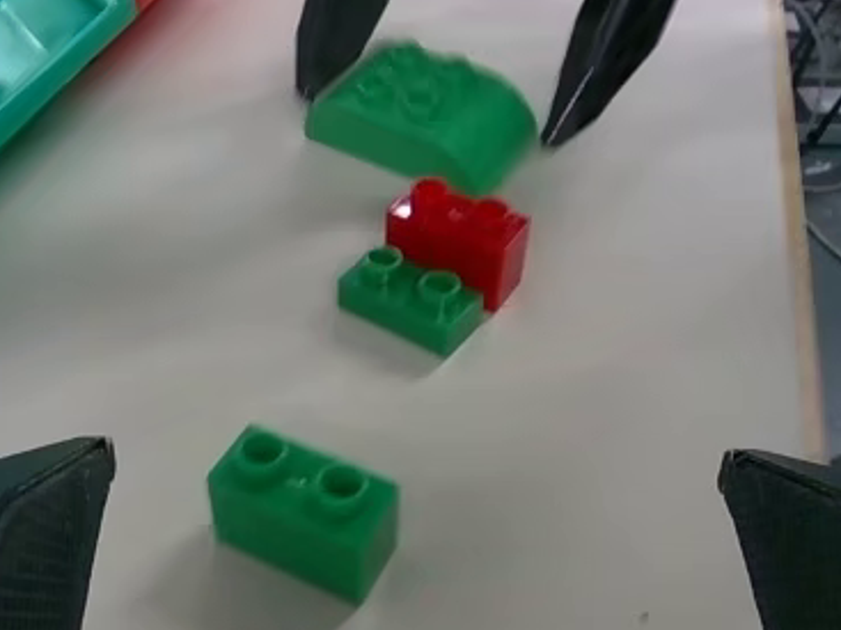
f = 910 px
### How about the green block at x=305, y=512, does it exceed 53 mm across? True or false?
false

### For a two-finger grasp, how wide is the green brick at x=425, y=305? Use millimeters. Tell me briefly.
Close to 16 mm.

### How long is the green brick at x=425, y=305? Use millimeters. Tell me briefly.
Around 34 mm long.

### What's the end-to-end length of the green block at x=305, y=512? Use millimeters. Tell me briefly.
Roughly 36 mm.

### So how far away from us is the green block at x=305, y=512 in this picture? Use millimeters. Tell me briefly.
Close to 161 mm.

